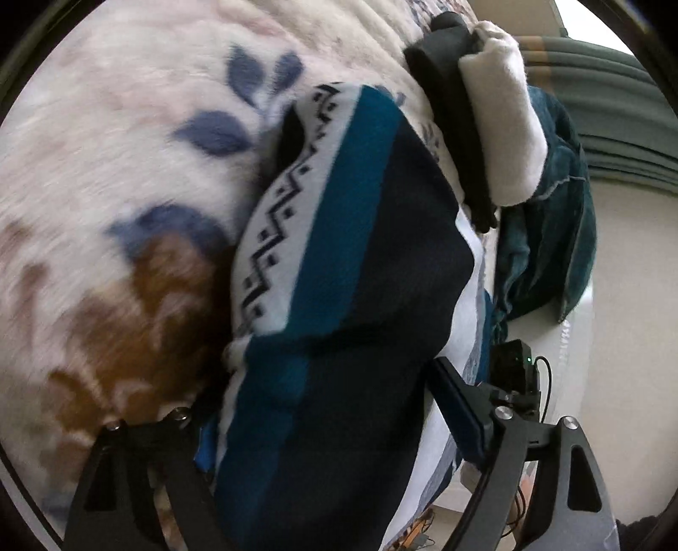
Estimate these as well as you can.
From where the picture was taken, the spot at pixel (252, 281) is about 76 mm away.
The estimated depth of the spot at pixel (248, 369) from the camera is 72 mm.
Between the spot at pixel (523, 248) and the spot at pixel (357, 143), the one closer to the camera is the spot at pixel (357, 143).
